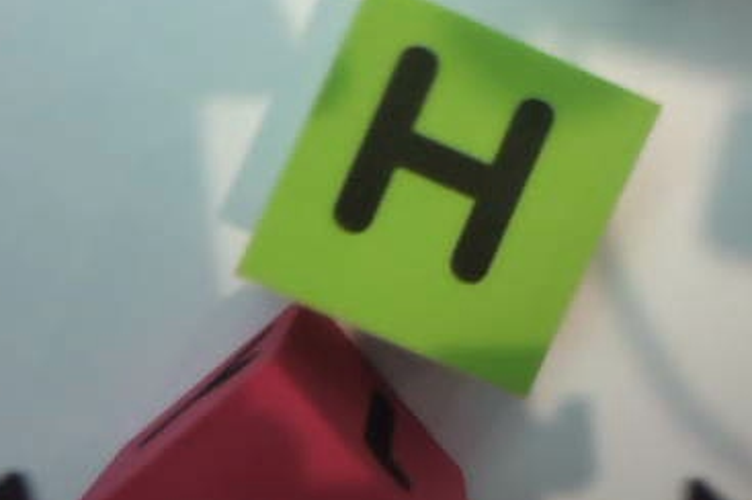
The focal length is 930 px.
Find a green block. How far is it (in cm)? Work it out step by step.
Location: (460, 167)
Edges: (382, 334), (516, 42)
Apparent size = √((516 - 382)² + (334 - 42)²) = 321 px
True size ≈ 5.0 cm
Depth = focal length × true size / apparent size = 930 × 5.0 / 321 = 14.5 cm
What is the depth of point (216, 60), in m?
0.192
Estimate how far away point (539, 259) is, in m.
0.145
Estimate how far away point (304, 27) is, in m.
0.193
